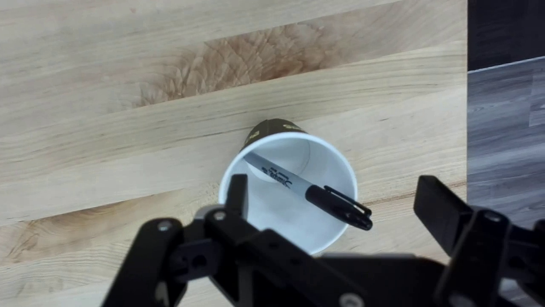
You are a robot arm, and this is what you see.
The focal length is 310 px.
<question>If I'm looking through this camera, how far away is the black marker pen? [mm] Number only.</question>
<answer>196</answer>
